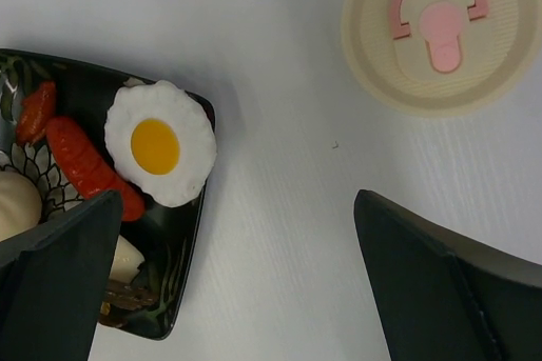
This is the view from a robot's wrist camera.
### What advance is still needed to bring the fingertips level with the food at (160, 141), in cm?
10.2 centimeters

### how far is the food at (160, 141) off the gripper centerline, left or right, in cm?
Left: 5.3 centimeters

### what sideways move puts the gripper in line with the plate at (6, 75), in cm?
Left: 17.1 centimeters

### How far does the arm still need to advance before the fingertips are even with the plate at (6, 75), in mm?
154 millimeters

